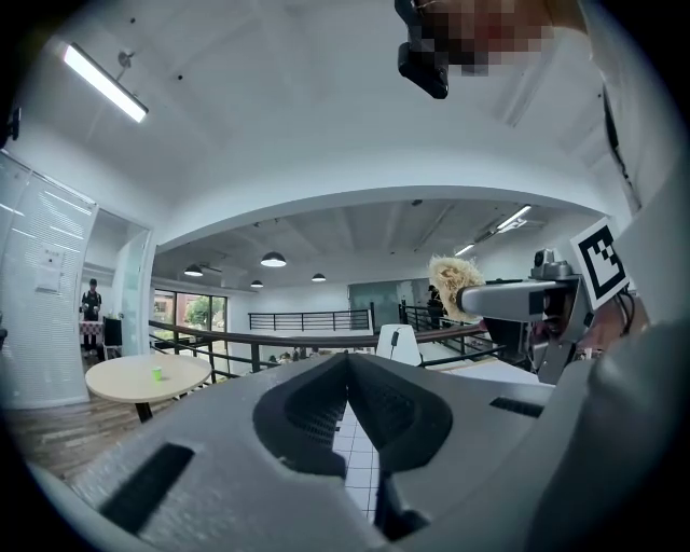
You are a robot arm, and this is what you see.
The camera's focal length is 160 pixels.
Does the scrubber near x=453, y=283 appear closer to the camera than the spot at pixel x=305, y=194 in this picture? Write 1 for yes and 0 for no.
1
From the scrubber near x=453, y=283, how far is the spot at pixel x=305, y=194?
4.8 ft
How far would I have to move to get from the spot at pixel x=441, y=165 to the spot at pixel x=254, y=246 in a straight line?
19.0 ft
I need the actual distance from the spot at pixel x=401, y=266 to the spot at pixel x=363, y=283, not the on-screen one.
5.9 ft
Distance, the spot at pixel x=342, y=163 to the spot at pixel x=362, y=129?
1.7 ft
